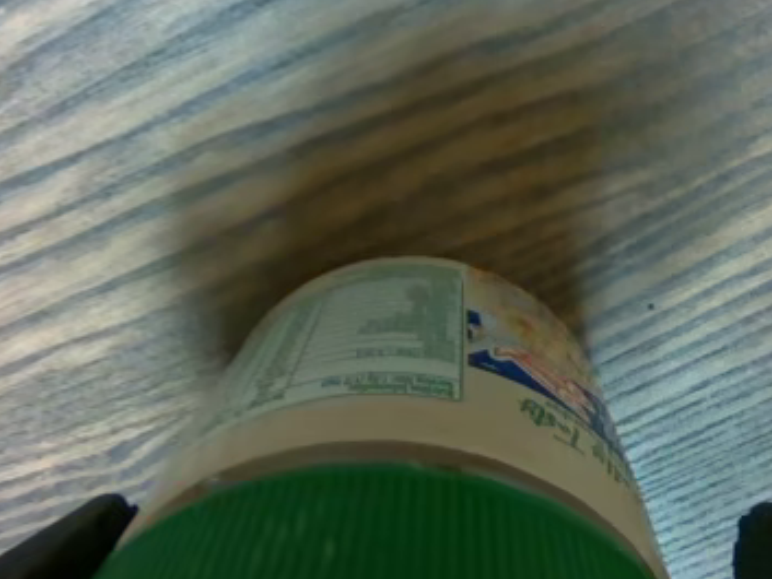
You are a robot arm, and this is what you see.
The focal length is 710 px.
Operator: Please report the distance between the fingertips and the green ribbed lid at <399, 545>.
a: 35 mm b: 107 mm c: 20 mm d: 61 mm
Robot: a
